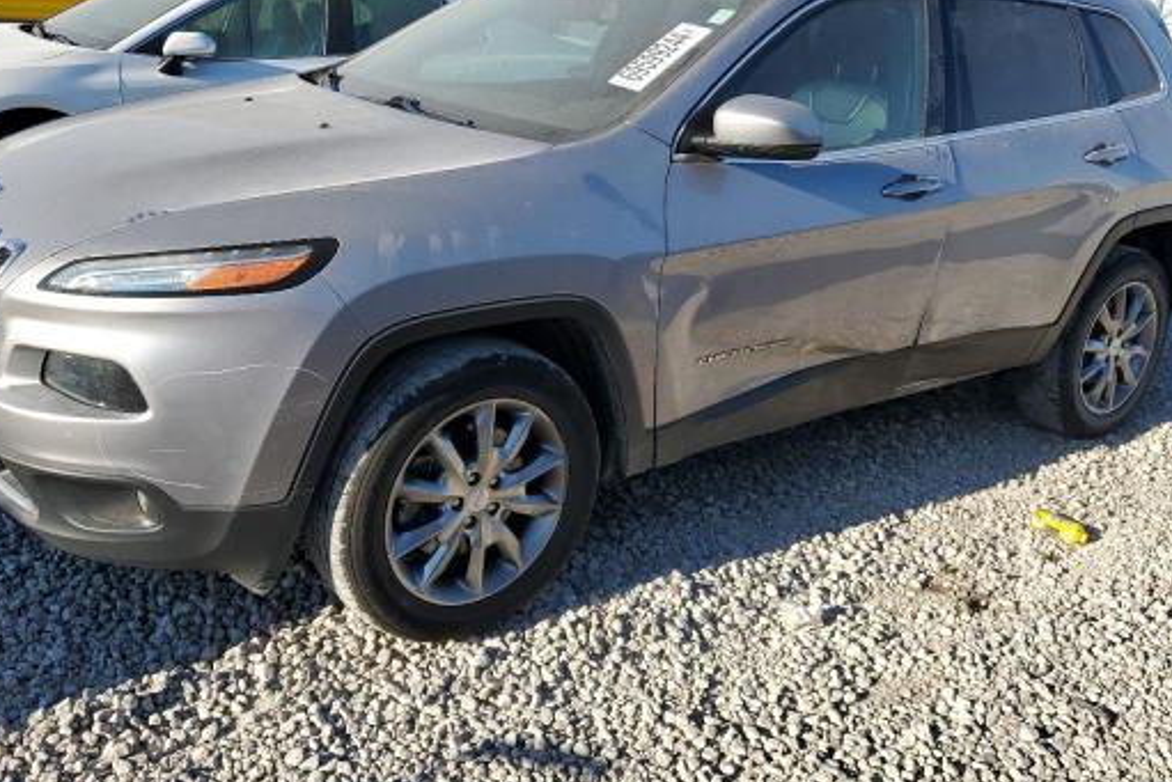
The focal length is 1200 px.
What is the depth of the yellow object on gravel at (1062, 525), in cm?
399.2
